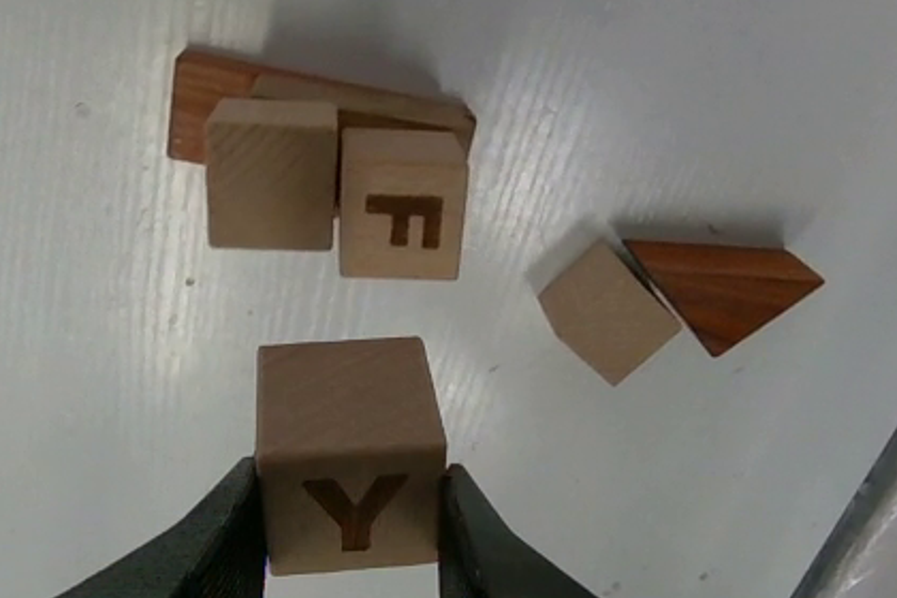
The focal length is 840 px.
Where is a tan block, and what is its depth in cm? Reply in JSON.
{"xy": [270, 174], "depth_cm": 19.4}
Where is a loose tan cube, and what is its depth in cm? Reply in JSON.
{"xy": [609, 310], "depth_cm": 26.7}
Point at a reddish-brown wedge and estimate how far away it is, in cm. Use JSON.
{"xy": [729, 285], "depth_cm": 26.4}
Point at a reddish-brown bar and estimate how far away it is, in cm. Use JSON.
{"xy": [191, 101], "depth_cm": 24.2}
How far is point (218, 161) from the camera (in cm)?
19.2
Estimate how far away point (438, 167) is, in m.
0.20
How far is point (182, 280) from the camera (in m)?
0.28
